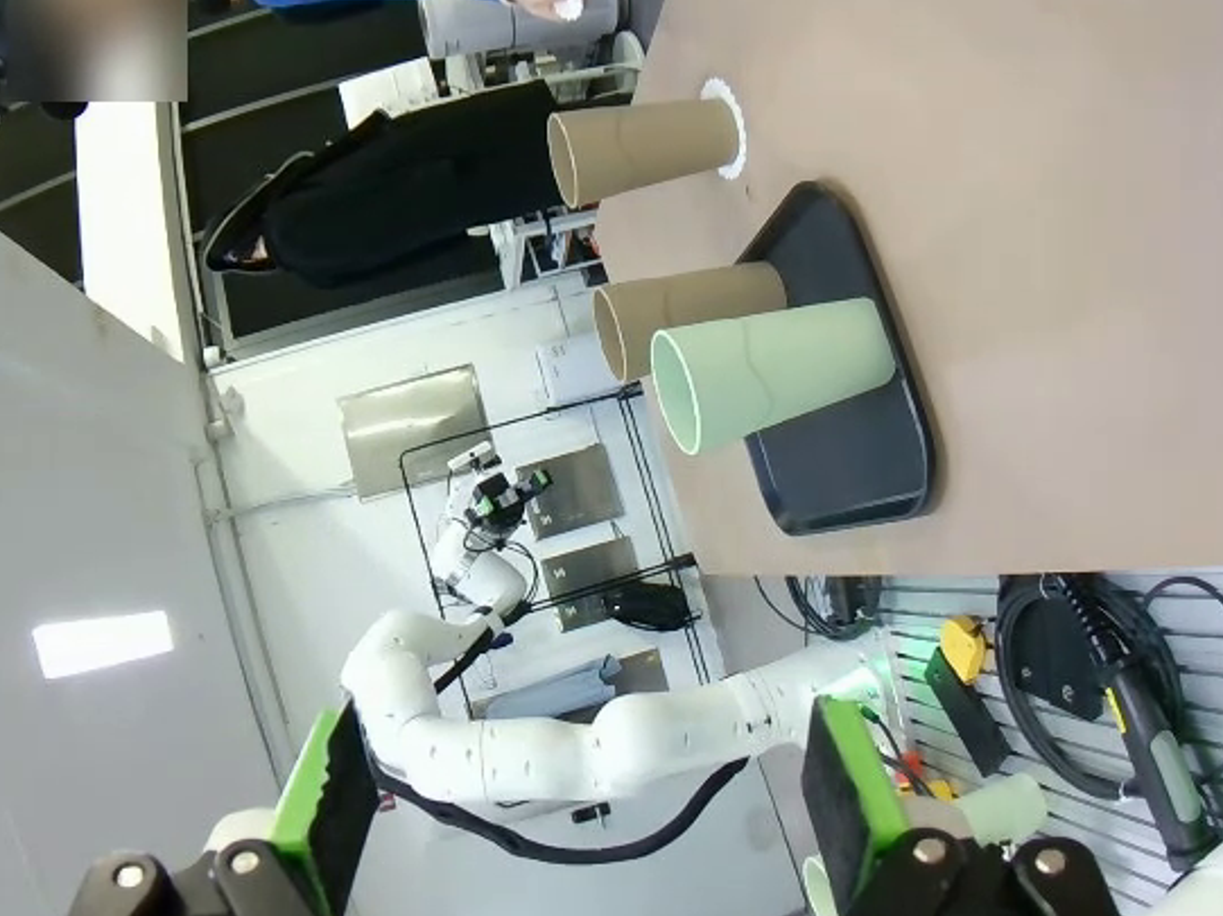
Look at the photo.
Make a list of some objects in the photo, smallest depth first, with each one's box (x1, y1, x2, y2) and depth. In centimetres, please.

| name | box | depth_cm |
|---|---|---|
| light green cup | [651, 299, 895, 455] | 50.8 |
| black tray | [739, 183, 936, 536] | 62.6 |
| brown paper cup | [547, 97, 739, 208] | 64.6 |
| brown paper cup | [592, 262, 787, 384] | 65.1 |
| yellow plastic part | [940, 615, 988, 685] | 77.5 |

